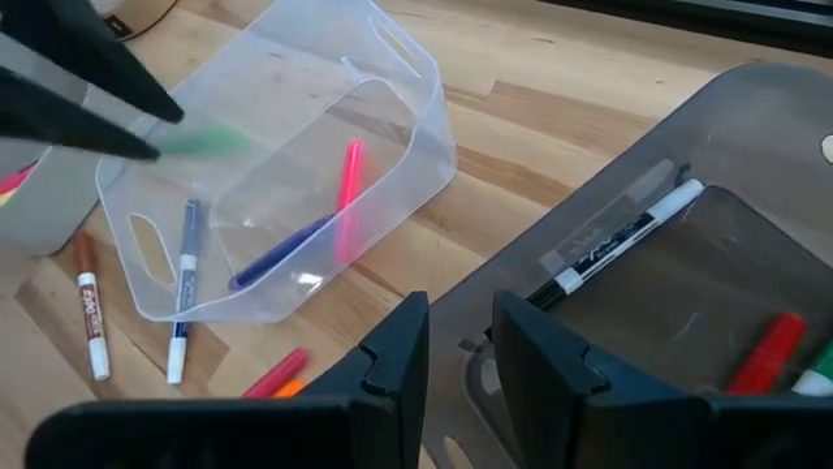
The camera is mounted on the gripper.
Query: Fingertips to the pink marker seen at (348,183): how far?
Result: about 19.7 centimeters
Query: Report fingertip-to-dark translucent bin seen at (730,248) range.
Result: about 17.6 centimeters
